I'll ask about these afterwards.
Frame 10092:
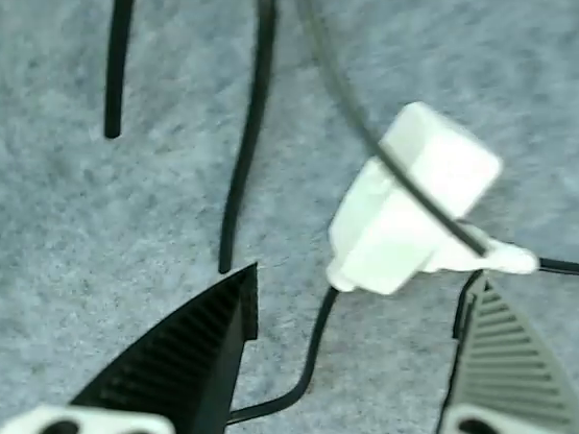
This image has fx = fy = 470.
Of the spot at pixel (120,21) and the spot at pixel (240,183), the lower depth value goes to the spot at pixel (120,21).
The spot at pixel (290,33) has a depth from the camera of 121 mm.
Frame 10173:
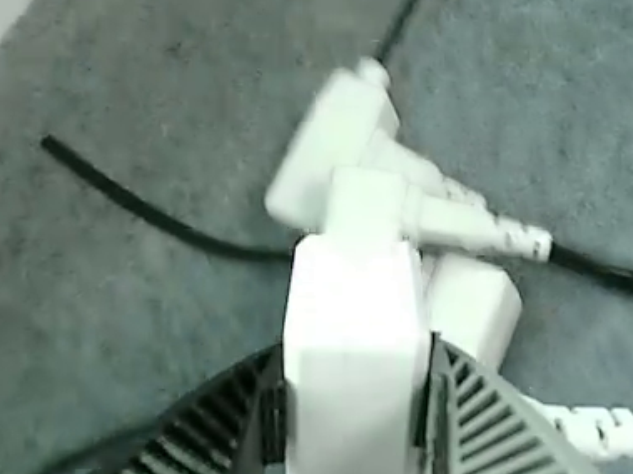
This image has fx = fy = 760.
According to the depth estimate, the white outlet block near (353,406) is 119 mm from the camera.
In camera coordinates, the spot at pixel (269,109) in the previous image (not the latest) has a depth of 132 mm.
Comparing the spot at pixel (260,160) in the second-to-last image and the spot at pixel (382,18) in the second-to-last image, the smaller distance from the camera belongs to the spot at pixel (382,18) in the second-to-last image.
